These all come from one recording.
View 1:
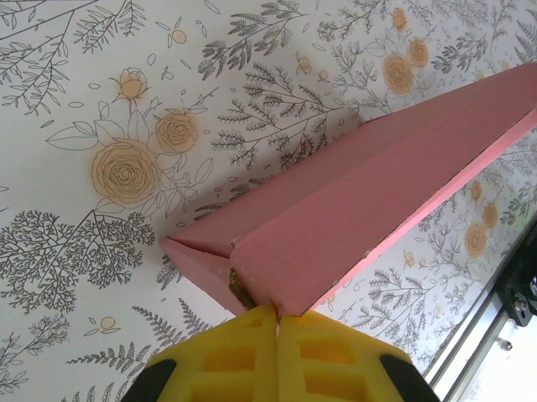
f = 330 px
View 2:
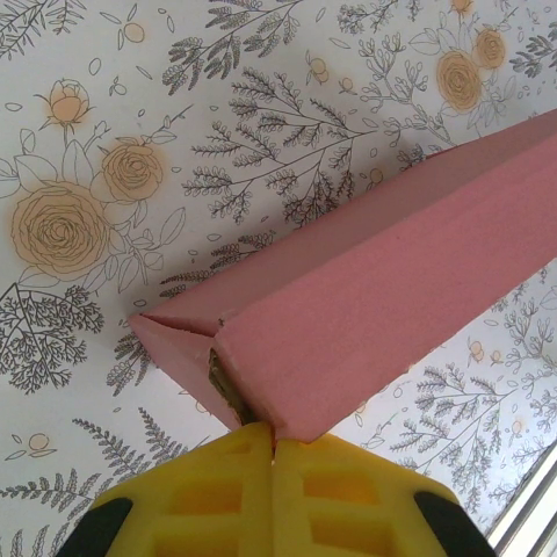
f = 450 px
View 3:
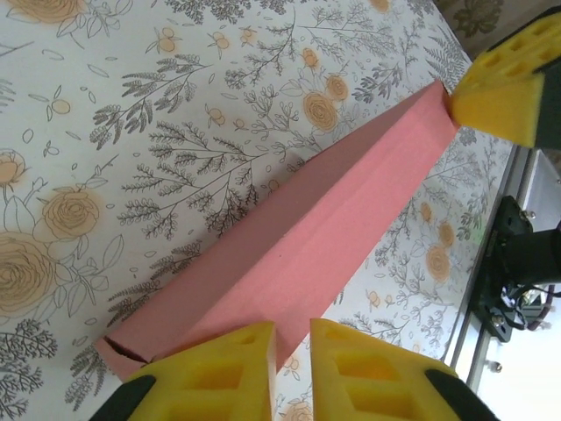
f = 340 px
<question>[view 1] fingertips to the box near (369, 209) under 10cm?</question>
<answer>Yes</answer>
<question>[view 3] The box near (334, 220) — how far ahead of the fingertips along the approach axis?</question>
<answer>~4cm</answer>
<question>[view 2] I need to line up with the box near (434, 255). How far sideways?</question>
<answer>4cm right</answer>
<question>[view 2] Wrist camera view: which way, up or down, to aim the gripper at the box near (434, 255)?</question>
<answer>Up</answer>
